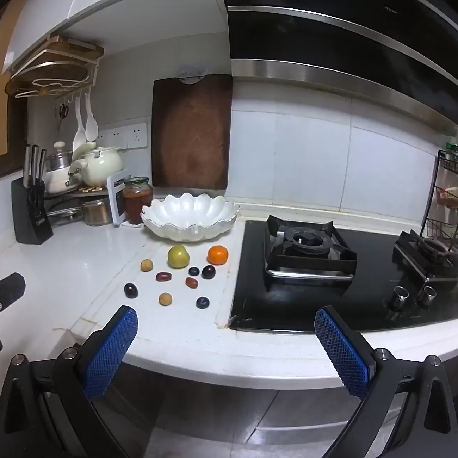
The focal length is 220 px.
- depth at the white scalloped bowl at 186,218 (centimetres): 68.6
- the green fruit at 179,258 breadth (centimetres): 4.6
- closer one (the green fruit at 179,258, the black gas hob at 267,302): black gas hob
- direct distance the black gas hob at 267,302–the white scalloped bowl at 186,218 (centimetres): 41.8
